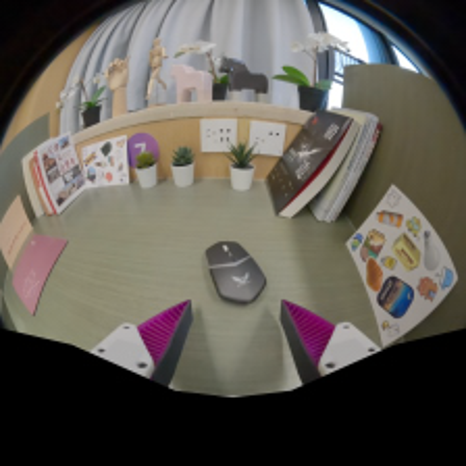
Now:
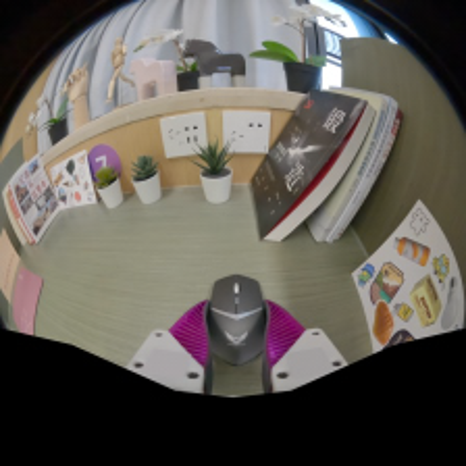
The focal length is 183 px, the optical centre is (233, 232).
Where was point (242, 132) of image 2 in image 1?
[263, 138]
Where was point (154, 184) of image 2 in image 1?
[190, 171]
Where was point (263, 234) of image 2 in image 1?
[278, 210]
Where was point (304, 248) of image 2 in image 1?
[309, 224]
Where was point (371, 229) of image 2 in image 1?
[360, 214]
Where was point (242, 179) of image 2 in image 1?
[260, 176]
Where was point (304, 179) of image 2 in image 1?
[310, 171]
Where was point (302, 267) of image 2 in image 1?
[307, 234]
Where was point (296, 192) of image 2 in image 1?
[304, 179]
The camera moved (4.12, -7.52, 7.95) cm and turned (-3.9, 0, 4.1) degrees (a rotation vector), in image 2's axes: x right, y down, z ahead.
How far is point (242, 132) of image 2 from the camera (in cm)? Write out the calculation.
Match in image 1: (263, 138)
Lens distortion: too large to triangulate
Depth ≈ 30.8 cm
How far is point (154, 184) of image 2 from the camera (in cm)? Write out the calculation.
Match in image 1: (190, 171)
Lens distortion: too large to triangulate
Depth ≈ 33.3 cm
